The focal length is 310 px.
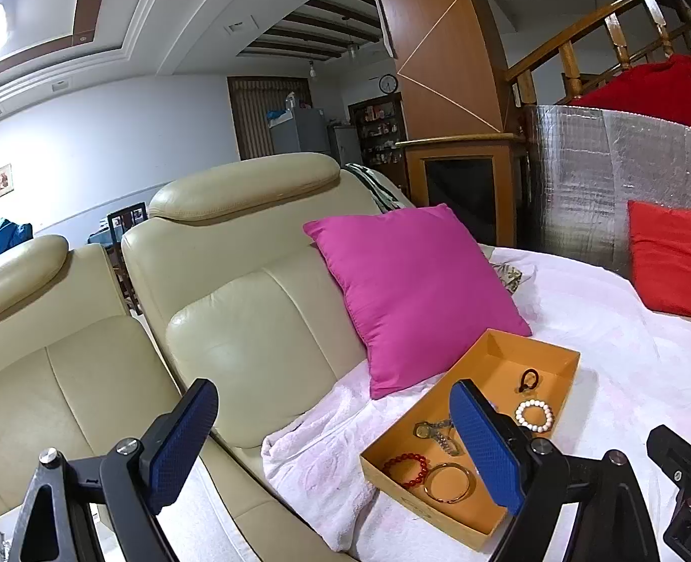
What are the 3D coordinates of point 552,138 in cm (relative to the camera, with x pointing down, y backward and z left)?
(-53.4, -86.5, -76.7)

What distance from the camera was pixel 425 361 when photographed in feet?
1.66

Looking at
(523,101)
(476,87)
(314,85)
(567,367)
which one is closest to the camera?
(567,367)

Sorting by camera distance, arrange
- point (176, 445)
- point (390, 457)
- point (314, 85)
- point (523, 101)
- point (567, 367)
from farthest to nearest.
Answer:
1. point (314, 85)
2. point (523, 101)
3. point (567, 367)
4. point (390, 457)
5. point (176, 445)

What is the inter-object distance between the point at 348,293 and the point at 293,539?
42.3 centimetres

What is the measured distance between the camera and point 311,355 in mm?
544

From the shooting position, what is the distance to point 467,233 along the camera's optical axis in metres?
0.69

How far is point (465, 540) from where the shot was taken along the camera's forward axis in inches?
9.08

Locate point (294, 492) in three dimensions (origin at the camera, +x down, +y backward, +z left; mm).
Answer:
(324, -389, 76)

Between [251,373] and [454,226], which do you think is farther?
[454,226]

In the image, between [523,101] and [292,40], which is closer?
[523,101]

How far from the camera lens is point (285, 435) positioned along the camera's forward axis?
0.47m

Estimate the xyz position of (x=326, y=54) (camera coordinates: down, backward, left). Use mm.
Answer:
(-3572, -3898, 241)

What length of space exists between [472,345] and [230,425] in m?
0.46

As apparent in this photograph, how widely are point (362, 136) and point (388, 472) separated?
5518mm

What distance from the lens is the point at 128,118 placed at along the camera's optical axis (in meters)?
2.71

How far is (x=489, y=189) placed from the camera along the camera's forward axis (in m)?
0.95

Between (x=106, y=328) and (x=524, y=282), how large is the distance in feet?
3.28

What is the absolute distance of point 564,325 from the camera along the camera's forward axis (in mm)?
616

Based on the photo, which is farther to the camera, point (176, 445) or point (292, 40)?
point (292, 40)

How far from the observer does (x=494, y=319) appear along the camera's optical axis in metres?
0.57

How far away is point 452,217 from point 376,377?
1.376ft

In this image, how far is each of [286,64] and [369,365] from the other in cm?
512.8
